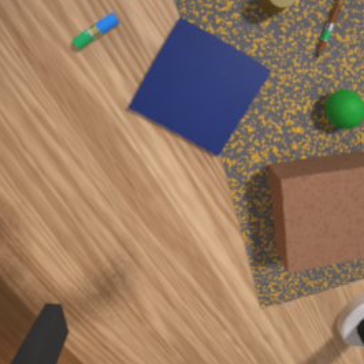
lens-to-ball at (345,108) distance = 31.2 centimeters
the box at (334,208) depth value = 32.3 centimeters
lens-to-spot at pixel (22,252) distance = 41.5 centimeters
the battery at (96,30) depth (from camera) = 32.4 centimeters
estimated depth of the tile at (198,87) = 34.5 centimeters
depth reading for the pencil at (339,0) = 31.0 centimeters
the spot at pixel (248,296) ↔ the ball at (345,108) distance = 26.2 centimeters
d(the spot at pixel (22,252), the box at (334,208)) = 37.8 centimeters
